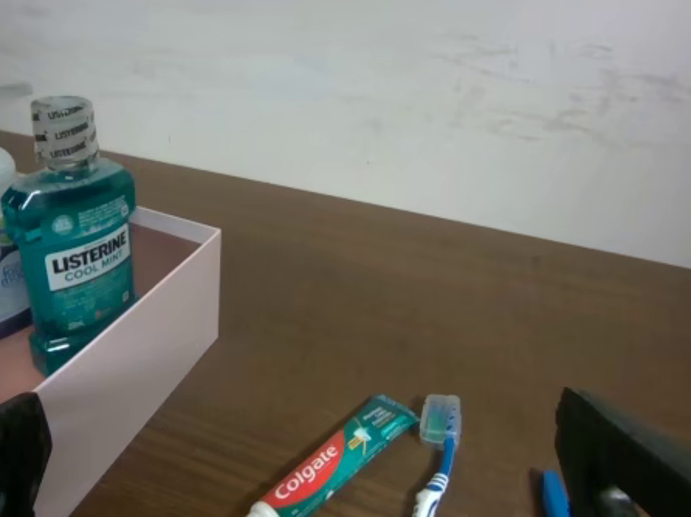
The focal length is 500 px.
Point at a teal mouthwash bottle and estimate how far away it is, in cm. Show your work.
Position in the image: (68, 205)
Edges: (15, 242), (127, 219)
Size in the image = sqrt((127 - 15)**2 + (242 - 219)**2) = 114 px
Physical size ~ 6.3 cm
Distance from the camera = focal length * physical size / size in the image = 500 * 6.3 / 114 = 27.6 cm
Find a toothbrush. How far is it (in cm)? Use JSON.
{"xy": [440, 424], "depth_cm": 30.6}
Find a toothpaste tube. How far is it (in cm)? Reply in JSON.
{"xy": [385, 417], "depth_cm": 31.1}
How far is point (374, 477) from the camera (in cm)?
28.7
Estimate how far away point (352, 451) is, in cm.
28.3
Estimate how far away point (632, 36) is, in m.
0.48
